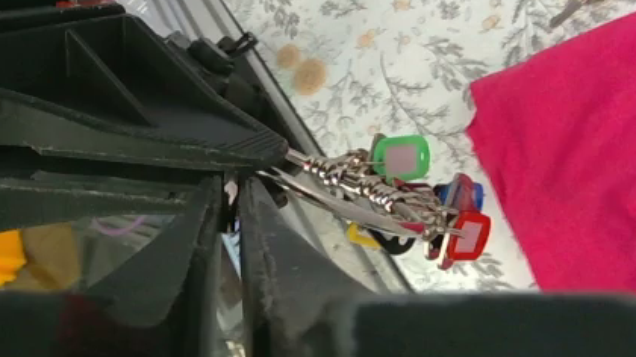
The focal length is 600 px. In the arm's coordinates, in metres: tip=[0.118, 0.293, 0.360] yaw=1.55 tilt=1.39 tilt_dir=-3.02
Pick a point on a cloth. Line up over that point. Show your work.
Cloth: pixel (589, 133)
Spot straight below the gripper: (245, 194)
Offset right in the image ≈ 0.055 m
Offset up in the image ≈ 0.120 m
Image right, in the arm's axes = (cos(yaw), sin(yaw)) = (cos(1.55), sin(1.55)) = (0.021, 1.000)
Image up, in the arm's axes = (-sin(yaw), cos(yaw)) = (-1.000, 0.021)
Move = offset right × image right + offset up × image up = 0.055 × (0.021, 1.000) + 0.120 × (-1.000, 0.021) = (-0.119, 0.058) m
Goal = tip + move = (0.118, 0.293) + (-0.119, 0.058) = (-0.001, 0.351) m
Distance to move = √((-0.119)² + 0.058²) = 0.132 m
Lined up before moving (within 0.02 m)? 0.132 ≥ 0.02, so no
